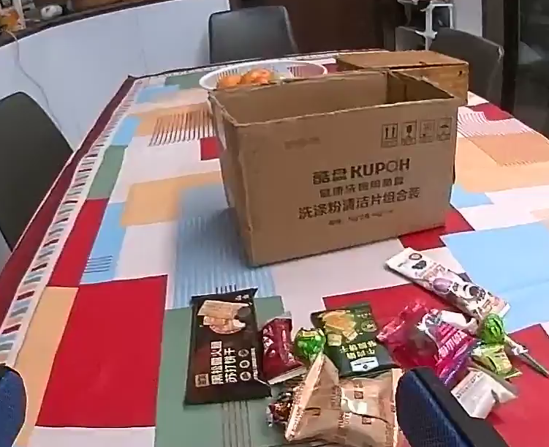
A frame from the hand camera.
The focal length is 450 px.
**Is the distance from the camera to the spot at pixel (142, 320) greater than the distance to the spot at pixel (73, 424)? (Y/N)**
Y

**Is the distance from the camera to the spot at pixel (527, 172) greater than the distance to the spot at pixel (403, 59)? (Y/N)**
N

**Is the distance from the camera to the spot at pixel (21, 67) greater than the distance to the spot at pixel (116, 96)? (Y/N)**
Y

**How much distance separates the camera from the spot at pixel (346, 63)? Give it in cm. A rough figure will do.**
85 cm

